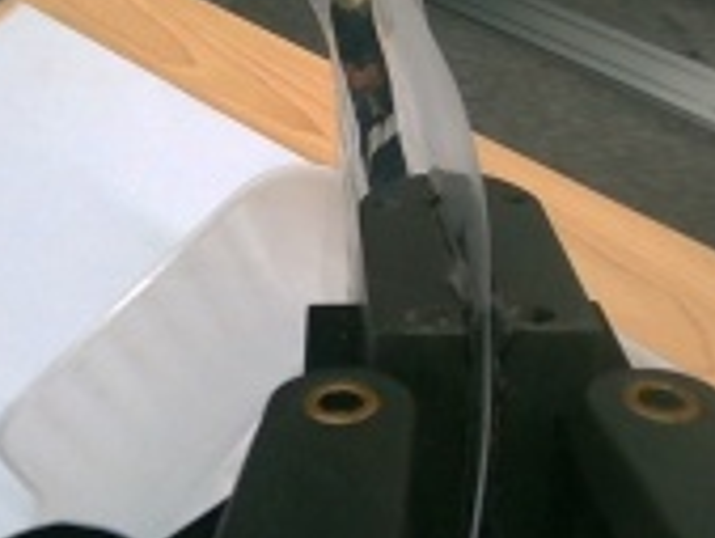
<question>What's the distance to point (323, 218) from the camera position? Roughly is fine.</question>
<answer>12 in</answer>
<question>Pick the farther one: point (602, 14) or point (175, 311).</question>
<answer>point (602, 14)</answer>
<question>Distance of point (475, 99) from the lens? Roughly is fine.</question>
<answer>51 in</answer>
<question>Please identify which of point (691, 463) and point (708, 243) is nearest the camera.</question>
<answer>point (691, 463)</answer>
